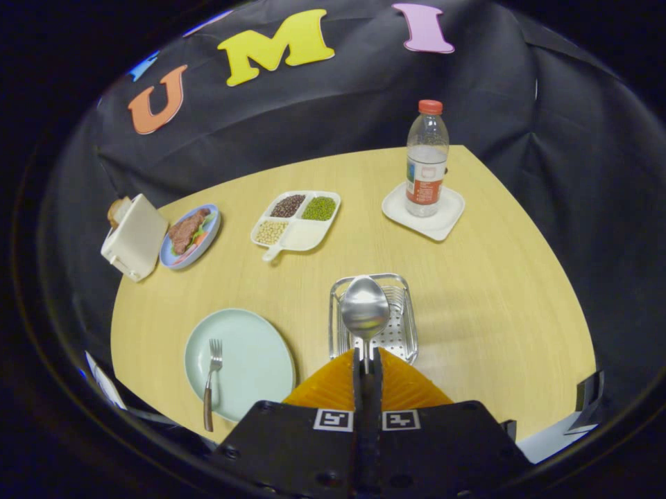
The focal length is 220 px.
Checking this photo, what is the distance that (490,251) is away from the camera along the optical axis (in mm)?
291

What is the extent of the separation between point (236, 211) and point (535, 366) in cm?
68.0

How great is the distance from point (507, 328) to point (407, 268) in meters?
0.178

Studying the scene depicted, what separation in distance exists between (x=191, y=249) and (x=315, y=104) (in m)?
0.585

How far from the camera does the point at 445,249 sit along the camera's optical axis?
0.316 metres

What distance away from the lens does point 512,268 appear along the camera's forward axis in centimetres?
26.0

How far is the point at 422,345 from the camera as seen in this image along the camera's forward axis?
0.230 m

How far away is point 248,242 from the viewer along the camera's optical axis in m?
0.433

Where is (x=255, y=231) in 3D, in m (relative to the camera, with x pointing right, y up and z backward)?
(-0.156, 0.042, -0.427)

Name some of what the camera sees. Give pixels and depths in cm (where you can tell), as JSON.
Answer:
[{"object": "white square coaster", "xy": [438, 222], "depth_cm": 34.8}, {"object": "wire cutlery holder", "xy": [406, 326]}, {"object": "fork", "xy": [208, 407]}, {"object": "steel spoon", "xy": [364, 310]}, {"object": "water bottle", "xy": [426, 163]}, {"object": "pale green plate", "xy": [250, 361], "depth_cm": 26.0}]

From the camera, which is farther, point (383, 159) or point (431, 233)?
point (383, 159)

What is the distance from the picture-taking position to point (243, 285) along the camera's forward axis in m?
0.364

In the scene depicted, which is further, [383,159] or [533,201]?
[533,201]

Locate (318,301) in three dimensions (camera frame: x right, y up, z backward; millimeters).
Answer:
(-23, -85, -310)

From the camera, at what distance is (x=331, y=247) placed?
14.66 inches

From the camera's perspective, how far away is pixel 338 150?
0.702 m

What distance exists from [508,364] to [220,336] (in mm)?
407

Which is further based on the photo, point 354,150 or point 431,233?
point 354,150
